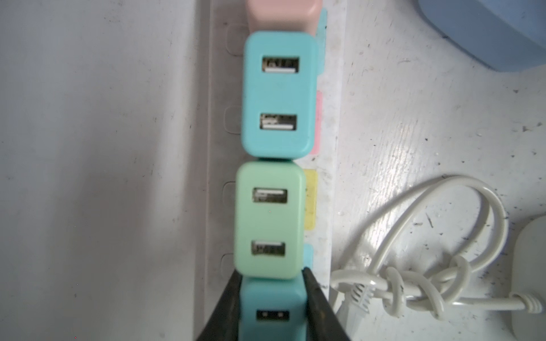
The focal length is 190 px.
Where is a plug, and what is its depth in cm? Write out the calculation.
Location: (270, 183)
Opposite edges: (267, 277), (271, 161)
Size in pixels = sqrt((271 - 267)^2 + (277 - 161)^2) = 116 px
Physical size ≈ 4.0 cm
Depth = focal length * physical size / size in pixels = 190 * 4.0 / 116 = 6.6 cm
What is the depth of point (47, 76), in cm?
14.7
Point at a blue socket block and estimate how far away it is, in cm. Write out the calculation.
Location: (281, 54)
Opposite edges: (242, 93), (316, 96)
Size in pixels = sqrt((316 - 242)^2 + (96 - 93)^2) = 74 px
Physical size ≈ 2.5 cm
Depth = focal length * physical size / size in pixels = 190 * 2.5 / 74 = 6.4 cm
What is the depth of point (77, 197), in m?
0.153
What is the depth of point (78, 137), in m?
0.149
